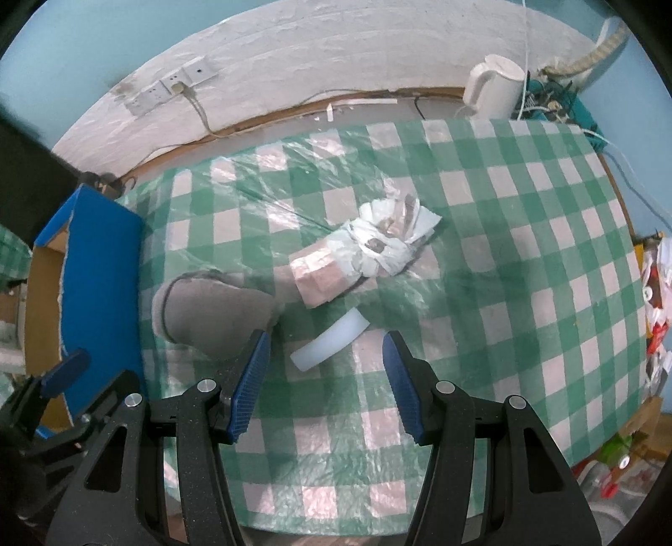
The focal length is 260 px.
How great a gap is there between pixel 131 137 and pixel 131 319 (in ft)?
2.828

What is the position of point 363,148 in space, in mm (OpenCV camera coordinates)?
(39, -123, 235)

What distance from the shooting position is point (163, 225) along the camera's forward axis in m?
0.255

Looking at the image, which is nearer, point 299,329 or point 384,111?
point 299,329

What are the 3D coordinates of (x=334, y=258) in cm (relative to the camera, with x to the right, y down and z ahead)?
(0.7, -1.0, 19.5)

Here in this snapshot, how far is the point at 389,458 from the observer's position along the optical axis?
0.174 m

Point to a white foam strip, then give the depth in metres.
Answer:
(332, 340), 0.207 metres

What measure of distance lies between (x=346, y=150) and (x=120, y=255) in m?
0.285

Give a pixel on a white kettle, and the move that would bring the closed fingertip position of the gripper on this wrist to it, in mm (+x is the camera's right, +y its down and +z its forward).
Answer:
(492,88), offset (427, -506, 304)

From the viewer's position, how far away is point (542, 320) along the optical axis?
0.592ft

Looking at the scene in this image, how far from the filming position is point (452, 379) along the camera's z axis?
0.189m

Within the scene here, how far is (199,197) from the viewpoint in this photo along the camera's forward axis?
0.256 meters

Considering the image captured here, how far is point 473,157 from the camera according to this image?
0.220 m

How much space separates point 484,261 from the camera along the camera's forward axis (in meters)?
0.207

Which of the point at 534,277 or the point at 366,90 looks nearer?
the point at 534,277

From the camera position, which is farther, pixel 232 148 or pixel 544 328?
pixel 232 148

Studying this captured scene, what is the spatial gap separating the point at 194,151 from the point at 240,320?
0.913m

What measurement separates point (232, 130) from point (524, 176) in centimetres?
87.4

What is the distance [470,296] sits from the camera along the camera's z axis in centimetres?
20.3

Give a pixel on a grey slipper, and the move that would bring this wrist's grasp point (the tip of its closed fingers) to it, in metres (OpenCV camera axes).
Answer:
[210,311], offset (-0.080, -0.009, 0.037)
